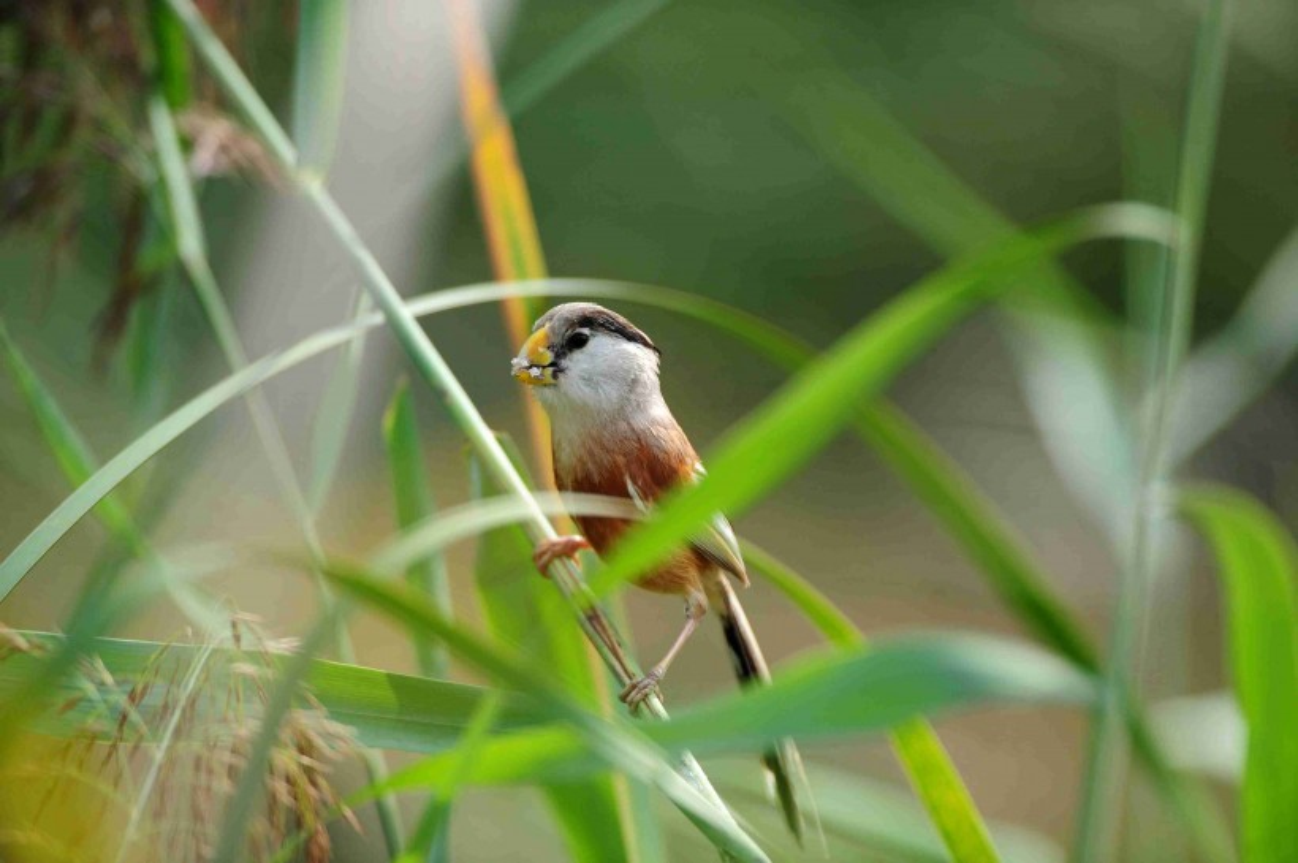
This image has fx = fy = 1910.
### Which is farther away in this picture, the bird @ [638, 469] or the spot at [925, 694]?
The bird @ [638, 469] is further.

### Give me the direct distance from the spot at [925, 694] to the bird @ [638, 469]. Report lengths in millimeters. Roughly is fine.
About 163 mm.

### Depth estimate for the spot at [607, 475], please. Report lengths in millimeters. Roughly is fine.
Depth: 520 mm.

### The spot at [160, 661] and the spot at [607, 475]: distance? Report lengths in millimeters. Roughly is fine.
Close to 130 mm.

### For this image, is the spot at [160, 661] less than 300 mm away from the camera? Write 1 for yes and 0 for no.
0

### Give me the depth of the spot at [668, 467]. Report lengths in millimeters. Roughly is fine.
Close to 522 mm.

